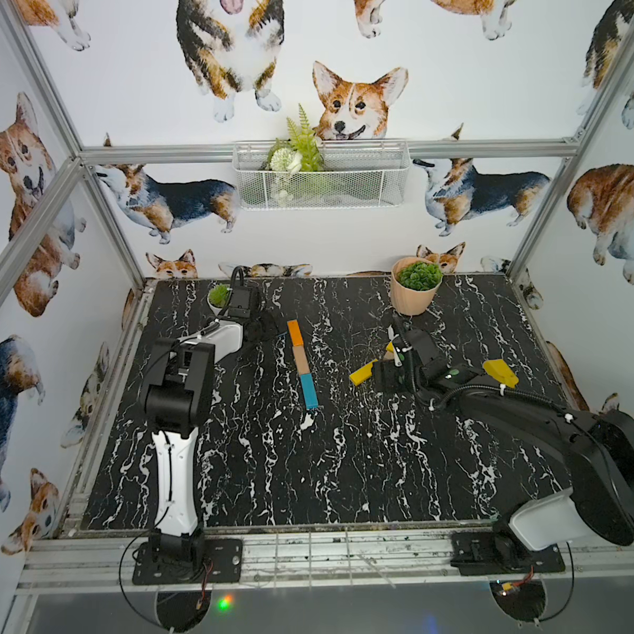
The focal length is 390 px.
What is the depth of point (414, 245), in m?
1.19
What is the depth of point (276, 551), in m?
0.77
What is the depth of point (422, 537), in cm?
78.8
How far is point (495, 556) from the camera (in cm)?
74.3
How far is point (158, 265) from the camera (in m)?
1.24
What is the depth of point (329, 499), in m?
0.83
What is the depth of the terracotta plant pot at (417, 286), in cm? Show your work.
Real size ≈ 16.2 cm
Opposite edges: (417, 257), (417, 314)
Size in pixels = 314 - 257 = 57 px
Distance = focal length · real size / size in pixels = 390 · 16.2 / 57 = 110.8 cm
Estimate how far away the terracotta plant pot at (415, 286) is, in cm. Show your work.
Real size ≈ 13.4 cm
Opposite edges: (390, 286), (440, 286)
Size in pixels = 440 - 390 = 50 px
Distance = focal length · real size / size in pixels = 390 · 13.4 / 50 = 104.5 cm
